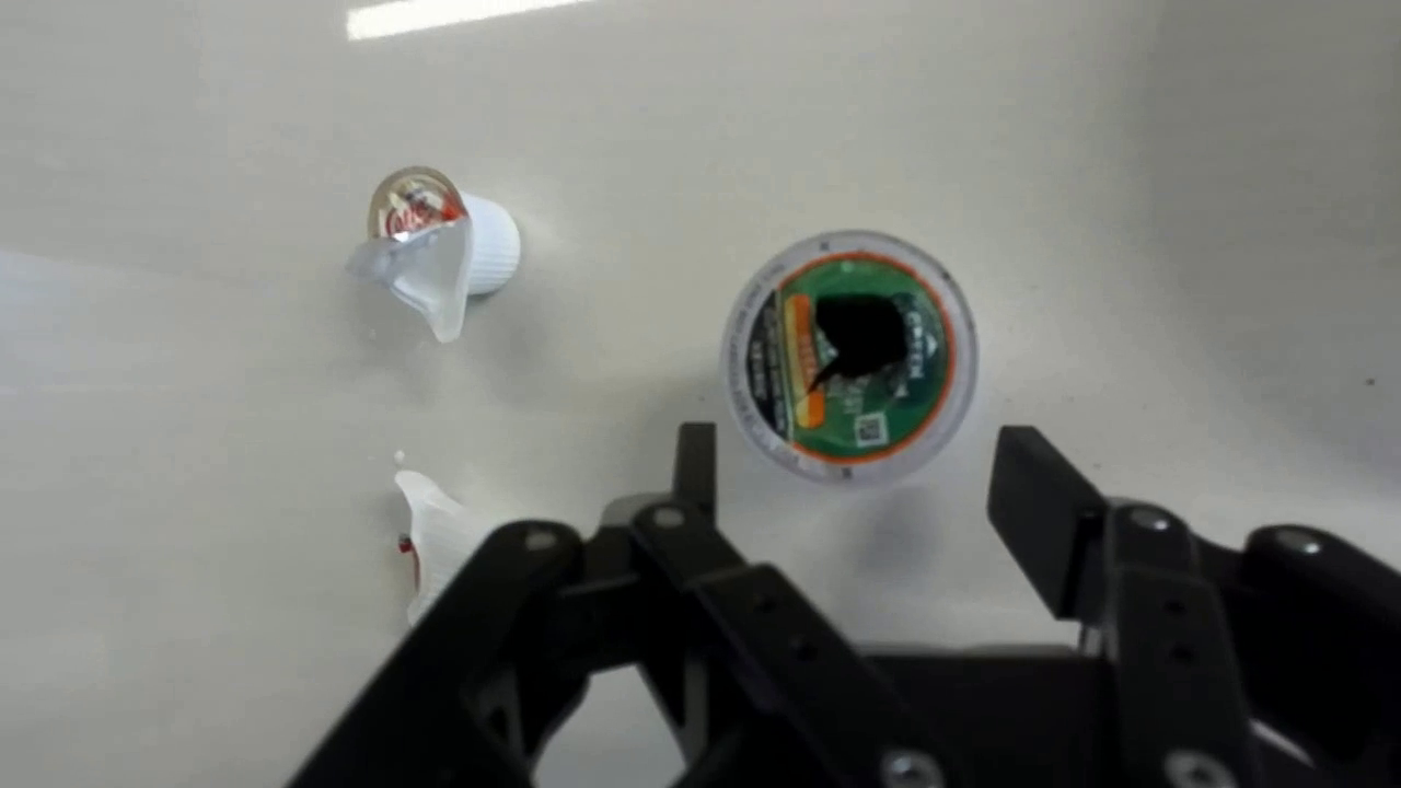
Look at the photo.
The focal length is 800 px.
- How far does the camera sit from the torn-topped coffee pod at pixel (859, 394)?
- Roughly 15.0 centimeters.
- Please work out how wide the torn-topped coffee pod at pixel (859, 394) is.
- Roughly 4.8 centimeters.
